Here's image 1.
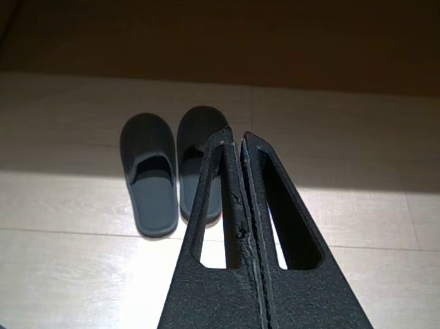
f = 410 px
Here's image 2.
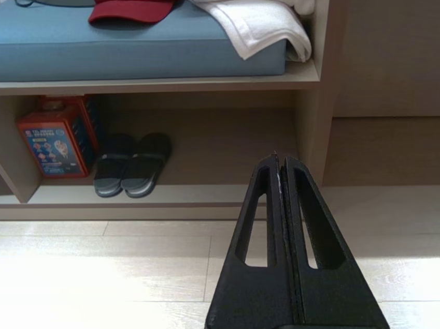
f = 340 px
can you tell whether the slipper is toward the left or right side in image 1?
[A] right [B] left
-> [B]
